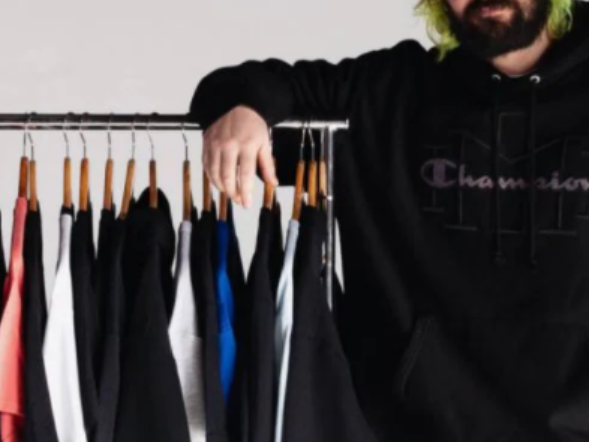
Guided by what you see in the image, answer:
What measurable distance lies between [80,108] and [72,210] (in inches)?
60.4

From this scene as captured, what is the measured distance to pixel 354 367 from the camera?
8.47ft

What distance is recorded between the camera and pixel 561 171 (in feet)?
8.18

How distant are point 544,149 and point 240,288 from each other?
1.82 feet

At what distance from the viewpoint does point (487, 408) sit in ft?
8.01

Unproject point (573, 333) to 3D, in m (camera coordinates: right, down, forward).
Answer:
(0.44, 0.18, 2.48)

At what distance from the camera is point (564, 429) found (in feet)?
7.97

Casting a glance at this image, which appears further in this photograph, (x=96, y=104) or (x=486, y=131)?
(x=96, y=104)

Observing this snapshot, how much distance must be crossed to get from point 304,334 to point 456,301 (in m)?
0.25

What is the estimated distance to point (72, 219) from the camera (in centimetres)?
258

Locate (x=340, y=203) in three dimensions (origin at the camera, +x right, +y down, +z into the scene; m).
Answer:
(0.08, -0.03, 2.60)

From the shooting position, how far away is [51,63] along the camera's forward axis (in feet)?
13.4

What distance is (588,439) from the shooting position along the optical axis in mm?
2449

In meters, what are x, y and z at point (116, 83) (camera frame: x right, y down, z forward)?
(-0.49, -0.38, 4.12)

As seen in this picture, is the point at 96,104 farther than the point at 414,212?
Yes

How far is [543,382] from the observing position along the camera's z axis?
8.04 feet

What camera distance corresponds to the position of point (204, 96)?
244 centimetres

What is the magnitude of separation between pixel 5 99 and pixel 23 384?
1.69 metres

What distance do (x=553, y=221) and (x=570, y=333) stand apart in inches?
7.1

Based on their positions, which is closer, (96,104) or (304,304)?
(304,304)

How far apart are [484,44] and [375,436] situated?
2.17 ft
